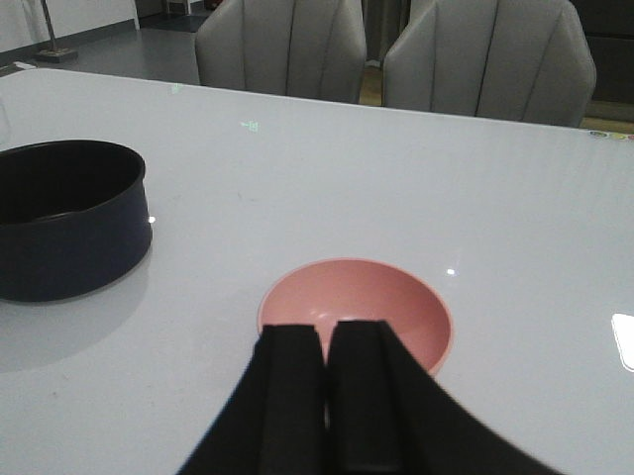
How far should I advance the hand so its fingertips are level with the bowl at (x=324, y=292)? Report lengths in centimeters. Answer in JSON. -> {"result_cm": 25.2}
